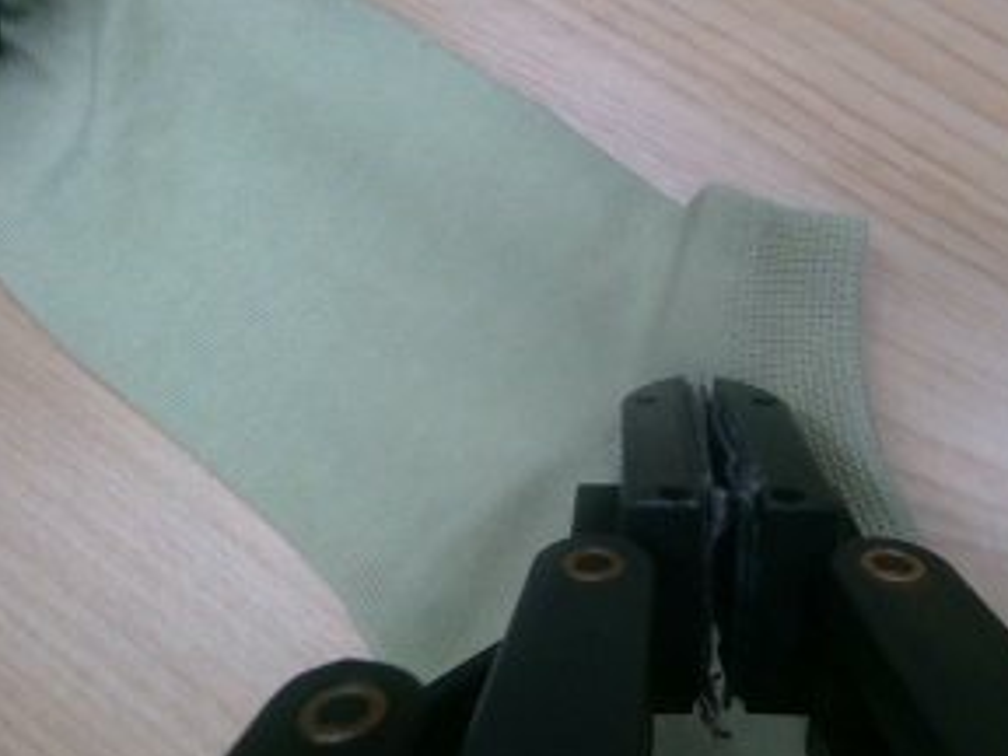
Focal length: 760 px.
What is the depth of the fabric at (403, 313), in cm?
12.4
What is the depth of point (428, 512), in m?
0.11
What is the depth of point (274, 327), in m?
0.12
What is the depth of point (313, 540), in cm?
11.3
